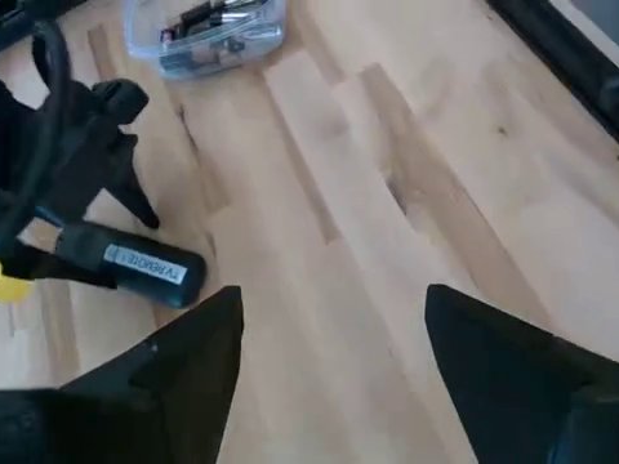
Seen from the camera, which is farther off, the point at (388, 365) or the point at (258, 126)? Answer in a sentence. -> Ranking the point at (388, 365) and the point at (258, 126) by depth, the farther comes out as the point at (258, 126).
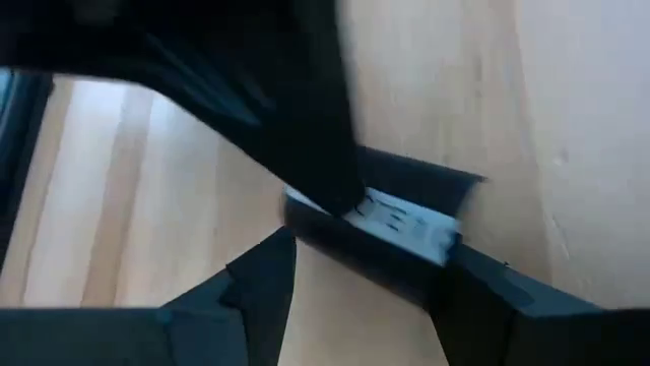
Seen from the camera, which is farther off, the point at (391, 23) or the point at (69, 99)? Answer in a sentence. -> Ranking the point at (391, 23) and the point at (69, 99) by depth, the farther comes out as the point at (69, 99).
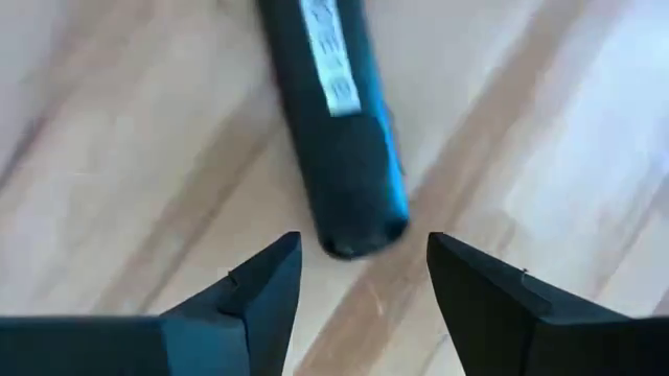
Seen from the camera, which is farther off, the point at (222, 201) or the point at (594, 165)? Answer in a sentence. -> Ranking the point at (222, 201) and the point at (594, 165) by depth, the farther comes out as the point at (594, 165).
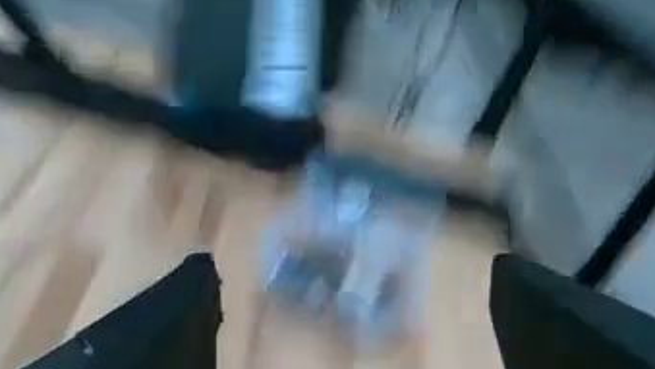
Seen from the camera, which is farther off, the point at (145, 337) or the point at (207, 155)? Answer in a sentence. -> Ranking the point at (145, 337) and the point at (207, 155) by depth, the farther comes out as the point at (207, 155).
